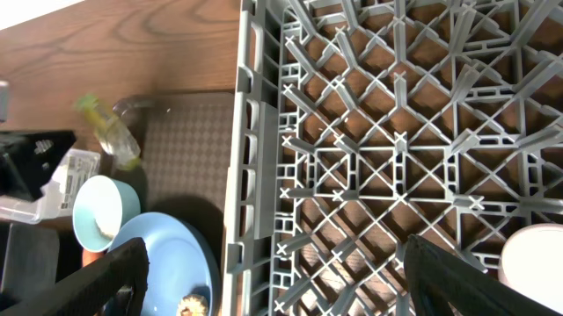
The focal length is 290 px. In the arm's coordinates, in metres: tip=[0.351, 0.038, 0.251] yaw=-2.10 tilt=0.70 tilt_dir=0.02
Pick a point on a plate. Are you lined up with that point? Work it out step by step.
Plate: at (182, 264)
Going straight down, the gripper lands at: (369, 220)
Error right in the image ~ -0.270 m
Error up in the image ~ -0.073 m
Image right, in the arm's axes = (cos(yaw), sin(yaw)) = (cos(-2.10), sin(-2.10)) = (-0.505, -0.863)
Image up, in the arm's axes = (-sin(yaw), cos(yaw)) = (0.863, -0.505)
Move = error right * image right + error up * image up = -0.270 * (-0.505, -0.863) + (-0.073) * (0.863, -0.505) = (0.073, 0.270) m
Goal = tip + move = (0.351, 0.038) + (0.073, 0.270) = (0.424, 0.308) m
Distance to move = sqrt(0.073**2 + 0.270**2) = 0.280 m
Lined up (within 0.02 m)? 0.280 >= 0.02, so no
